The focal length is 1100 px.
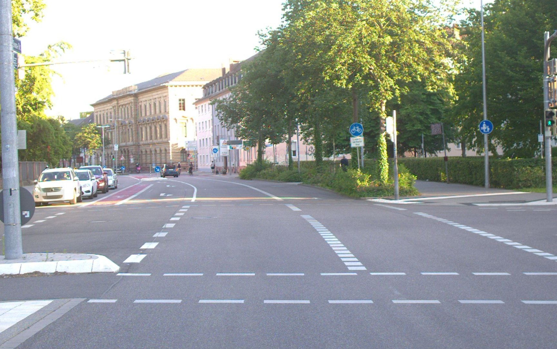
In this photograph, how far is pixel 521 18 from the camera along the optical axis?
47.4 m

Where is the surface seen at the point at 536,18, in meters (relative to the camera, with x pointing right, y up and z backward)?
(10.94, 6.57, -46.87)

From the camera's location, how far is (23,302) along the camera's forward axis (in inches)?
486

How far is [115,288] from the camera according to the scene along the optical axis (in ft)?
44.4

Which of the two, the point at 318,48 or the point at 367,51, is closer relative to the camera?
the point at 367,51

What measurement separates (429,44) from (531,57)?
4.91 meters

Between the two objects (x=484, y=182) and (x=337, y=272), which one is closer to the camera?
(x=337, y=272)

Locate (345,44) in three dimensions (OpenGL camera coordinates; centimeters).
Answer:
(254, 488, -4174)

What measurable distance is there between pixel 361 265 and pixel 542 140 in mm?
37248

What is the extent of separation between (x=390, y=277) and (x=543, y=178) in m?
30.8

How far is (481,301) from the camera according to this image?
40.6 ft

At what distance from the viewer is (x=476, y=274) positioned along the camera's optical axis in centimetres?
1528

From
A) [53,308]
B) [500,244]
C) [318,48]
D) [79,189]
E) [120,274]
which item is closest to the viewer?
[53,308]

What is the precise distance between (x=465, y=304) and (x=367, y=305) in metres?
1.07

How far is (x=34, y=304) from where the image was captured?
1218 centimetres

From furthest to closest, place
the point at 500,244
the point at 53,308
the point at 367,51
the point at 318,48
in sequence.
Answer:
the point at 318,48, the point at 367,51, the point at 500,244, the point at 53,308

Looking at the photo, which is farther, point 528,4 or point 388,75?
point 528,4

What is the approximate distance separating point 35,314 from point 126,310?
3.08ft

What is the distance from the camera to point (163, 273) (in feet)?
50.6

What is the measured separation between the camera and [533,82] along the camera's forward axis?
45.4 m

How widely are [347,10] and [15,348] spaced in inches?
1444

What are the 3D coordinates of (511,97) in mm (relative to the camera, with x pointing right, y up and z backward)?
(10089, 3316, -47884)

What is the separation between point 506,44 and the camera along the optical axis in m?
48.0
